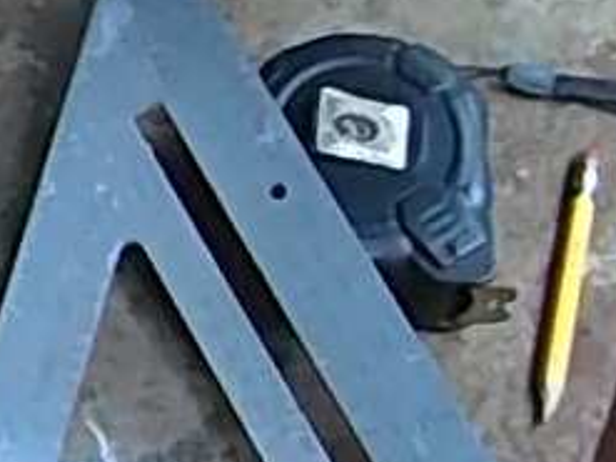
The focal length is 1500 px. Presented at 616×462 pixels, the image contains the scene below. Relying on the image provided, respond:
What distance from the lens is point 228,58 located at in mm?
438

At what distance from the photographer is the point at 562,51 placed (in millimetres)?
512

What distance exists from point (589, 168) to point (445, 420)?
11.0cm

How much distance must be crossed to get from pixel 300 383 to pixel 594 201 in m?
0.123

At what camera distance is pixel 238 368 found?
41.9 cm

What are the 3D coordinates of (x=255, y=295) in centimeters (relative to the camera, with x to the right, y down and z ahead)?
(-1.5, 1.8, 42.4)

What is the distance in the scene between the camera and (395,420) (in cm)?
42.0

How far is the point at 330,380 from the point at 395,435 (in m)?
0.023

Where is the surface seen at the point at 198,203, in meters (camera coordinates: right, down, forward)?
(-0.031, -0.008, 0.429)

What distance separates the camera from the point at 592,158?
48.8 cm

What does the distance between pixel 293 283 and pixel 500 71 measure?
118mm

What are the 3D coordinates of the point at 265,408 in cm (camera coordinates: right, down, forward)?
(-1.2, 4.9, 41.7)

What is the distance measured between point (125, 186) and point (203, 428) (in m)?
0.074

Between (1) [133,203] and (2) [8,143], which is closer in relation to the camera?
(1) [133,203]

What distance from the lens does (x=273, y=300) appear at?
0.425 meters

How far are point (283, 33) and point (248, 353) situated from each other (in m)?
0.135

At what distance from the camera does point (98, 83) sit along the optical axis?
0.436m

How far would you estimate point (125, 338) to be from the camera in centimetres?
44.7

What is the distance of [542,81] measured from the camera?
0.498 metres
